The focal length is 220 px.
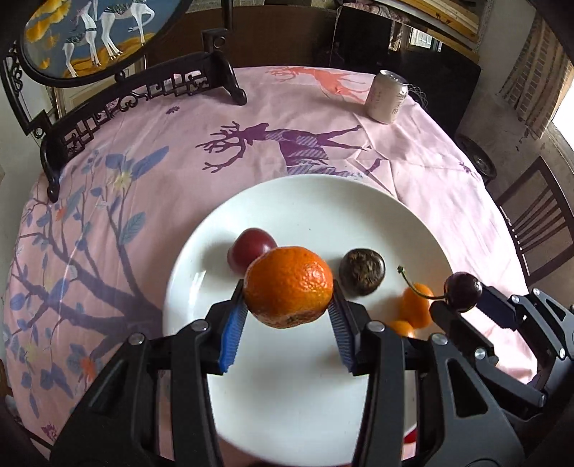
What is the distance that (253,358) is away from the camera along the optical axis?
0.15 metres

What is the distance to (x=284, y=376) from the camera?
0.14 meters

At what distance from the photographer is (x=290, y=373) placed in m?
0.15

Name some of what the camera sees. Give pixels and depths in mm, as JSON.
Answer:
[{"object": "mandarin orange", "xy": [289, 286], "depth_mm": 91}, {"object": "white plate", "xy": [309, 413], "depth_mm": 129}, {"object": "dark wrinkled passion fruit", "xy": [362, 272], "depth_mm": 168}, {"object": "dark red plum", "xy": [248, 246], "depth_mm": 157}]

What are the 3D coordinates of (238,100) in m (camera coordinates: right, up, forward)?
(-0.081, 0.215, 0.322)

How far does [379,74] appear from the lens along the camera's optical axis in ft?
0.93

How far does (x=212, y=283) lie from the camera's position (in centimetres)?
17.0

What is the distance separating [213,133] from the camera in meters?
0.28

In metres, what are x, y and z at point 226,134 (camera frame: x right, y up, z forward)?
(-0.083, 0.128, 0.276)

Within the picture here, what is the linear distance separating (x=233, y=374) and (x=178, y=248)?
0.12 metres

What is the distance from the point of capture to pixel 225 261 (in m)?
0.18

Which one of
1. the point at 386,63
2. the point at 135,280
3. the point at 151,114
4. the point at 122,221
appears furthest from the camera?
the point at 386,63

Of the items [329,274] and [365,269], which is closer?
[329,274]

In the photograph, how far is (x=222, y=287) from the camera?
17.2cm

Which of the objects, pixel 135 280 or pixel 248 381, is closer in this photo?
pixel 248 381

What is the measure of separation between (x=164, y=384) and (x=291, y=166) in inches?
10.17

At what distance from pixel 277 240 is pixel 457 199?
28.0 centimetres

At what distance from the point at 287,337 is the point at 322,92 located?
1.363ft
